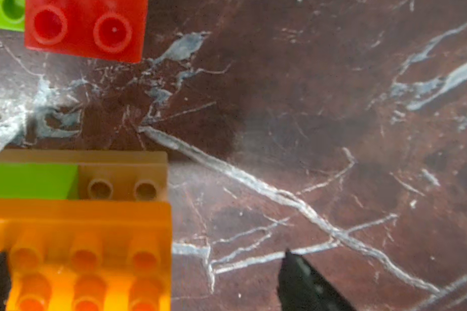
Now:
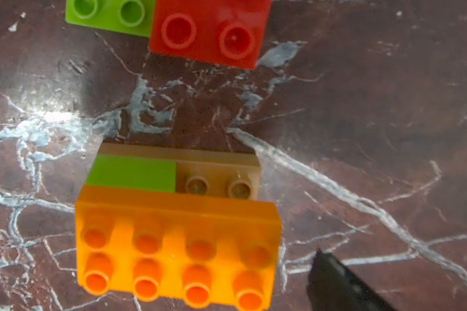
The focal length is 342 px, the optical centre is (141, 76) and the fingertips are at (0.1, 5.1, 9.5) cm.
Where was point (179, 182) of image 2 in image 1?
[80, 187]
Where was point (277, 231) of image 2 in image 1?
[167, 233]
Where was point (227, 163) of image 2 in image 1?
[131, 162]
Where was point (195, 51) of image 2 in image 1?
[68, 45]
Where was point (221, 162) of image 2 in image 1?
[125, 162]
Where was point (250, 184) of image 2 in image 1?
[156, 184]
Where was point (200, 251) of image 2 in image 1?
[85, 262]
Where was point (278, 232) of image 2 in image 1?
[171, 234]
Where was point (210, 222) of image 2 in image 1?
[95, 229]
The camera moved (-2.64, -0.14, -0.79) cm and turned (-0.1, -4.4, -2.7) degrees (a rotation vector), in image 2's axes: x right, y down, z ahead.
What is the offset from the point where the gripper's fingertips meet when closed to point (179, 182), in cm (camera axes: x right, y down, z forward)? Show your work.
Match in image 1: (80, 187)
Lens distortion: small
Without the rotation = (80, 187) rotated by (0.1, 4.4, 2.7) degrees = (102, 183)
Disparity in x = 102 - 179 = -77 px
Pixels from centre = 102 - 141 = -39 px
Depth = (focal length * move right - pixels from centre * move ahead) / disparity = (342 * (-2.64) - (-39) * (-0.79)) / (-77) = (-902.88 - 30.81) / (-77) = -933.69 / (-77) = 12.1 cm
Right of the camera ~ 1.4 cm
Down from the camera ~ 3.5 cm
Offset = (right, down, depth) - fingertips = (1.4, 3.5, 12.1) - (0.1, 5.1, 9.5) = (1.3, -1.6, 2.6) cm
If I closed now, would that point be between the fingertips? no
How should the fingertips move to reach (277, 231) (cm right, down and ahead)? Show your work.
Match in image 1: (167, 233)
Lens distortion: small
Without the rotation = (167, 233) rotated by (0.1, 4.4, 2.7) degrees = (186, 235)
Disparity in x = 186 - 277 = -91 px
Pixels from centre = 186 - 141 = 45 px
Depth = (focal length * move right - pixels from centre * move ahead) / disparity = (342 * (-2.64) - 45 * (-0.79)) / (-91) = (-902.88 - (-35.55)) / (-91) = -867.33 / (-91) = 9.5 cm
Right of the camera ~ 3.8 cm
Down from the camera ~ 4.0 cm
Offset = (right, down, depth) - fingertips = (3.8, 4.0, 9.5) - (0.1, 5.1, 9.5) = (3.7, -1.1, 0.0) cm
If I closed now, would that point be between the fingertips? maybe
